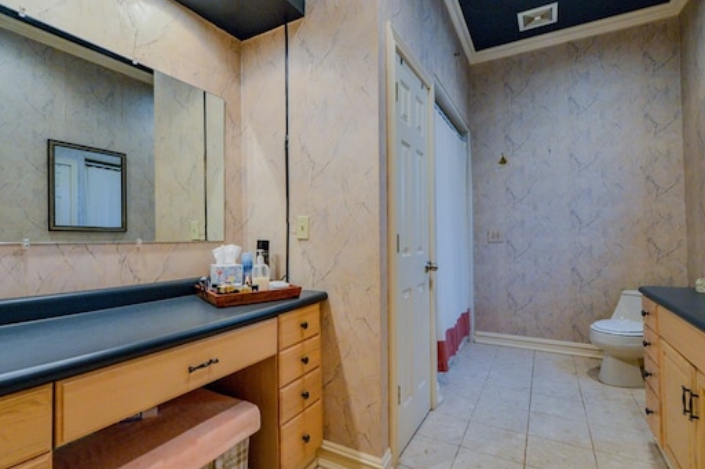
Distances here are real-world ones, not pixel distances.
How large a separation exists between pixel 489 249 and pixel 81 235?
3.31 metres

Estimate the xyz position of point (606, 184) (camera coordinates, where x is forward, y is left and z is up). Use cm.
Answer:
(319, -213, 42)

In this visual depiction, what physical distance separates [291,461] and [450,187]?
2.38 metres

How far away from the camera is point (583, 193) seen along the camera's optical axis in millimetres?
3257

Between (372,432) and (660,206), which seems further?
(660,206)

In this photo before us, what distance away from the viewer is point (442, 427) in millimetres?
2082

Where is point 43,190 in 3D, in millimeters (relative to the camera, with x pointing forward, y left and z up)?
(1177, 1090, 154)

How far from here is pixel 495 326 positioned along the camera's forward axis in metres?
3.58

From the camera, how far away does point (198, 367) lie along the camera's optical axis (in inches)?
42.0

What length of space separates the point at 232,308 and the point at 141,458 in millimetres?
525

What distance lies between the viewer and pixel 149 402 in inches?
36.9

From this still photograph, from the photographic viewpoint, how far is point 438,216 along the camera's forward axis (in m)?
2.72

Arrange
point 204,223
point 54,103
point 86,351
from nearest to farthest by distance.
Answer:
point 86,351 → point 54,103 → point 204,223

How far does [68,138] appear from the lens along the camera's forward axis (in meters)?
1.24

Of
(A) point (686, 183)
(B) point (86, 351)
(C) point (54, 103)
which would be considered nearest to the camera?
(B) point (86, 351)

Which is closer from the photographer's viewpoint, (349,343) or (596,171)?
(349,343)

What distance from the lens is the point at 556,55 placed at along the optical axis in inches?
131

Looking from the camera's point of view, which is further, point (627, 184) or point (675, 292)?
point (627, 184)

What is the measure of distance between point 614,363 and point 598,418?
66cm

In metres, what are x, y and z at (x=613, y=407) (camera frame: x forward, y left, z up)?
(2.35, -1.62, -1.09)

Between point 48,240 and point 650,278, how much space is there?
3.96 metres

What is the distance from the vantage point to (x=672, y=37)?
9.82ft

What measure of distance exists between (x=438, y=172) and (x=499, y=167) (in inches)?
41.8
